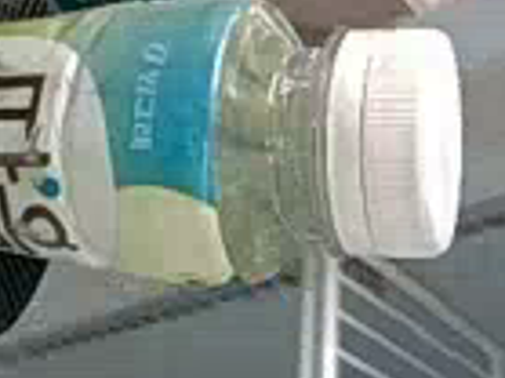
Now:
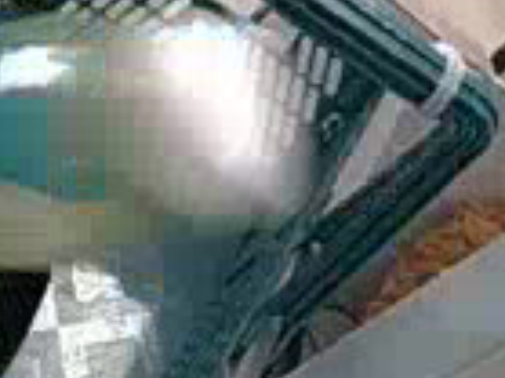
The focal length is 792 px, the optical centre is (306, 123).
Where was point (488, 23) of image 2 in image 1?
out of view
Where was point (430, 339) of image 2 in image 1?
hidden
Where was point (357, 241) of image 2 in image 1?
hidden
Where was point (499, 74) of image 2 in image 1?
out of view
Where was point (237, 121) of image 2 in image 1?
out of view
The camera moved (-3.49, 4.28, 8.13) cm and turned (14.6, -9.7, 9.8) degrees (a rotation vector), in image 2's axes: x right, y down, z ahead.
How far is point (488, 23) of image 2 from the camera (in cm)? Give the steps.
Match in image 1: out of view, so can't triangulate
Depth by eye ≈ 120.6 cm
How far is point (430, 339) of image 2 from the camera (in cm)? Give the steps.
Match in image 1: hidden, so can't triangulate
Depth by eye ≈ 27.0 cm
